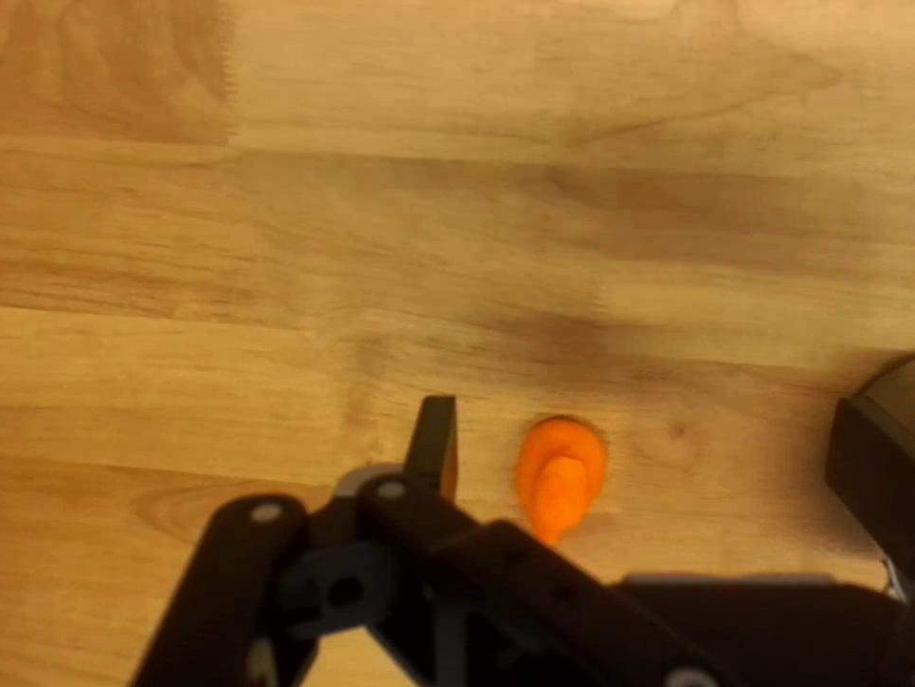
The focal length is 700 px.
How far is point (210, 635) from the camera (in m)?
0.083
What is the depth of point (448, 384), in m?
0.311
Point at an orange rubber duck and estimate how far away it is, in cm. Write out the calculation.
Location: (561, 459)
Edges: (517, 467), (597, 494)
Span in the image = sqrt((597 - 517)**2 + (494 - 467)**2) = 84 px
True span ~ 3.5 cm
Depth = focal length * true span / span in the image = 700 * 3.5 / 84 = 29.2 cm
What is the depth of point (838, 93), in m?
0.257
